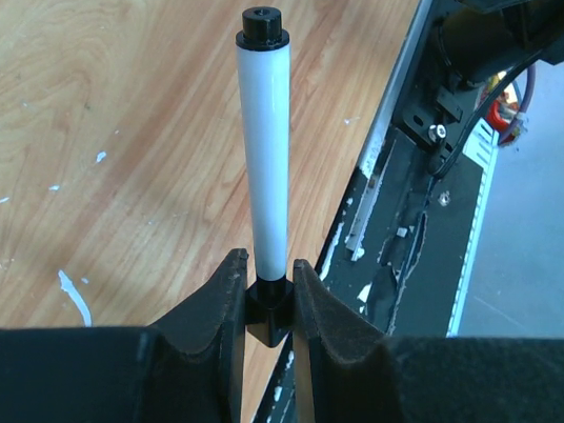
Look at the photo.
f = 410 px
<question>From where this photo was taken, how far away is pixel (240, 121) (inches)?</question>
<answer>roughly 9.7 inches</answer>
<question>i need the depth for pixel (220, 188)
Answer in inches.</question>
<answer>roughly 9.1 inches</answer>
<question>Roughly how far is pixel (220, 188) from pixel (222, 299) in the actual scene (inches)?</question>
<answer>roughly 5.5 inches</answer>
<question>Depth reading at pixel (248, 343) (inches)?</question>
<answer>roughly 8.9 inches</answer>
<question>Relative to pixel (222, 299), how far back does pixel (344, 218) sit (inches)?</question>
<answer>roughly 7.0 inches</answer>
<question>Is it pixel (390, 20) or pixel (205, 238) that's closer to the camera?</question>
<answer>pixel (205, 238)</answer>
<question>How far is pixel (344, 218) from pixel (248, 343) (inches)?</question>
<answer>roughly 4.1 inches</answer>
